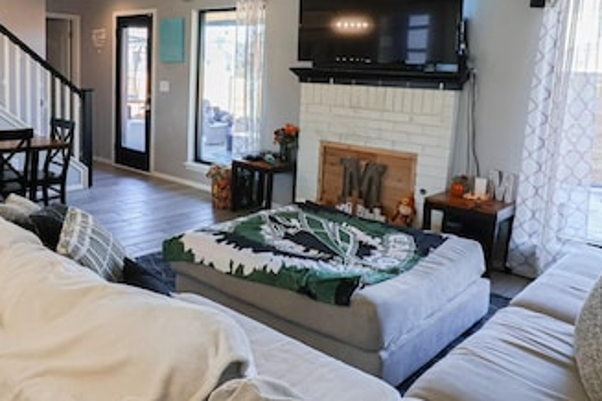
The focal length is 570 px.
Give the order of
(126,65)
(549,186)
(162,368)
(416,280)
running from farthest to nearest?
(126,65) > (549,186) > (416,280) > (162,368)

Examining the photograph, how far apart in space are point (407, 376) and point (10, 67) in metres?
4.83

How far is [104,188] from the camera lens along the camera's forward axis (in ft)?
21.0

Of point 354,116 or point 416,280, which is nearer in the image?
point 416,280

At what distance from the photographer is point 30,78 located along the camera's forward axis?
18.4 ft

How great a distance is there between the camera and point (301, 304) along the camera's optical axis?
281 cm

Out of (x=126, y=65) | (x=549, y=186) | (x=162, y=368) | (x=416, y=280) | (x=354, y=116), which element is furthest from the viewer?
(x=126, y=65)

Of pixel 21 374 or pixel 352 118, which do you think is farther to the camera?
pixel 352 118

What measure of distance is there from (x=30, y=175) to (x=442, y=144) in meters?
3.58

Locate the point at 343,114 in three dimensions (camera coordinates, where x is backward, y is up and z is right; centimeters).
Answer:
(-538, 81, 37)

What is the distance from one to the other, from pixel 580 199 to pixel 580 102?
0.69 m

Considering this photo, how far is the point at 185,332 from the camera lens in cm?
117

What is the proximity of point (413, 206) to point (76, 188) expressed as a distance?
3684mm

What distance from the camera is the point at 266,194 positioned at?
5.96m

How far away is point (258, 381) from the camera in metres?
1.07

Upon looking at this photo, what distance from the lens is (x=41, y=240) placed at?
6.55 feet

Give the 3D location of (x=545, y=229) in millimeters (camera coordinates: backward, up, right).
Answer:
(-4512, -183, 1723)

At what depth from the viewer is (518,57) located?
181 inches

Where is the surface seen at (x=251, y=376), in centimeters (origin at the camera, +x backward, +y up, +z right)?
(-115, -34, -10)

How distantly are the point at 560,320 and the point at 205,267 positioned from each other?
167 centimetres

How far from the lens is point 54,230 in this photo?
206 centimetres

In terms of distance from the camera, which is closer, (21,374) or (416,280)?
(21,374)

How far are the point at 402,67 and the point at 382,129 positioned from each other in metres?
0.59
